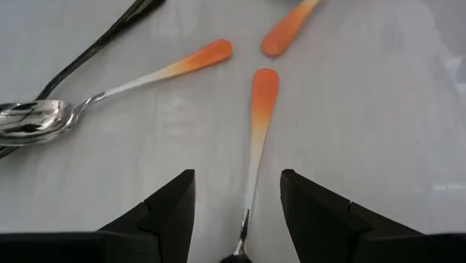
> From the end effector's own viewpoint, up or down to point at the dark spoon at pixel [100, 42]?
Up.
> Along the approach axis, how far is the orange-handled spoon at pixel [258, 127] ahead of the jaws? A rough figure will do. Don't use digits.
Six centimetres.
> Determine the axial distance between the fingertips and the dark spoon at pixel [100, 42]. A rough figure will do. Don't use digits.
Eleven centimetres.
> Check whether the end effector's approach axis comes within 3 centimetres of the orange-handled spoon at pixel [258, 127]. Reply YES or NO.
YES.
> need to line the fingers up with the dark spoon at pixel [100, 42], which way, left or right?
Left.
